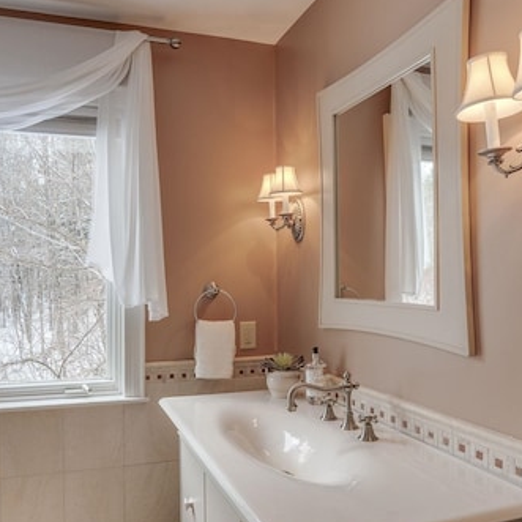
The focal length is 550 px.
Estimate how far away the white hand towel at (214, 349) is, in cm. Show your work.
Edge pixels: (214, 320), (214, 379)
Physical size ≈ 24.1 cm
Apparent size = 379 − 320 = 59 px
Distance from the camera = focal length × physical size / apparent size = 550 × 24.1 / 59 = 224.7 cm
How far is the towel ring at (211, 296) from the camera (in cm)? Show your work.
Edge pixels: (193, 307), (237, 307)
Physical size ≈ 18.8 cm
Apparent size = 237 − 193 = 44 px
Distance from the camera = focal length × physical size / apparent size = 550 × 18.8 / 44 = 235.0 cm
